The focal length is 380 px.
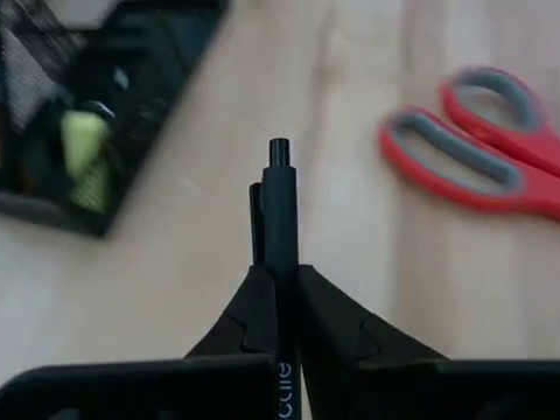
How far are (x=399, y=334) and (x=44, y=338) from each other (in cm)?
17.3

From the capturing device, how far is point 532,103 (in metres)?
0.193

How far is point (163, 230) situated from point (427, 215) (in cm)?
12.9

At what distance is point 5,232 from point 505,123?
279 mm

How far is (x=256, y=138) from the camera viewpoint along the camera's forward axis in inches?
8.54

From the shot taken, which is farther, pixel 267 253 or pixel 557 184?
pixel 557 184

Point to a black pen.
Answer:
(278, 216)

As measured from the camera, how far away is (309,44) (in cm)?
25.4

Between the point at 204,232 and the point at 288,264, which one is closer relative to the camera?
the point at 288,264

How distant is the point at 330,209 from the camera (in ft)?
0.609

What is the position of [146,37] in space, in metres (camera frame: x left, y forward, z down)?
(0.099, 0.272, -0.127)

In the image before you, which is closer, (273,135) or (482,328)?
(482,328)

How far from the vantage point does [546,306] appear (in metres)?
0.150

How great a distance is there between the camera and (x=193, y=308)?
0.169m

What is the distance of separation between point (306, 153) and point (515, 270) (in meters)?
0.108

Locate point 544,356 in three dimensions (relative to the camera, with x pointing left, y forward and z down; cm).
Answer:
(-9.4, 14.1, 5.2)

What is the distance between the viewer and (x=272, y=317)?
0.072 meters

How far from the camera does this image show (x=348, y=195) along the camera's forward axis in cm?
18.8
